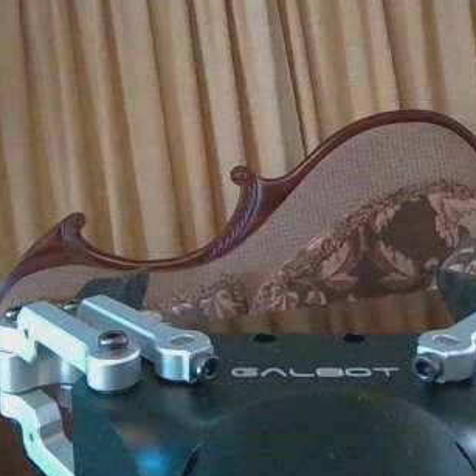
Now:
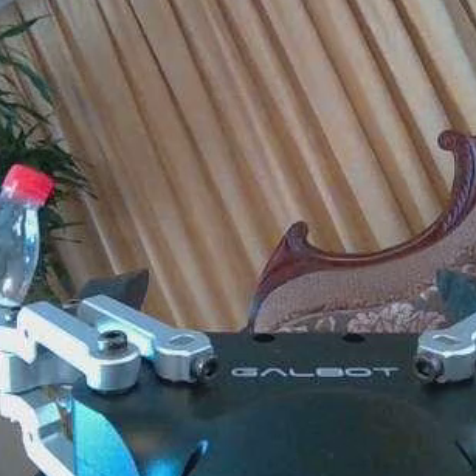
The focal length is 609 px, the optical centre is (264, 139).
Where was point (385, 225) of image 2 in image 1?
[160, 237]
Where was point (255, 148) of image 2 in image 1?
[56, 131]
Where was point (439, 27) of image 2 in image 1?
[263, 74]
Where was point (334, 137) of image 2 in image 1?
[138, 143]
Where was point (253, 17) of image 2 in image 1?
[96, 5]
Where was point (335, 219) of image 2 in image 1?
[115, 222]
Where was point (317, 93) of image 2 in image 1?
[134, 98]
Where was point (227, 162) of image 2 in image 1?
[23, 136]
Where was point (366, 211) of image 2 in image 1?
[147, 222]
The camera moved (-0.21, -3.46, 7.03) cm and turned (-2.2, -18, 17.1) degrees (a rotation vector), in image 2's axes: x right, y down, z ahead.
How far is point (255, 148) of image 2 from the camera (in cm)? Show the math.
Match in image 1: (56, 131)
Lens distortion: small
With the camera's turn undone = (56, 131) rotated by (2.2, 18, -17.1) degrees = (255, 139)
Shift in y = 139 - 148 = -9 px, too small to triangulate
Depth by eye ≈ 255.7 cm
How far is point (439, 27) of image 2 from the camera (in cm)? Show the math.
Match in image 1: (263, 74)
Lens distortion: small
With the camera's turn undone = (263, 74) rotated by (2.2, 18, -17.1) degrees = (434, 21)
Shift in y = 21 - 27 = -6 px, too small to triangulate
Depth by eye ≈ 224.8 cm
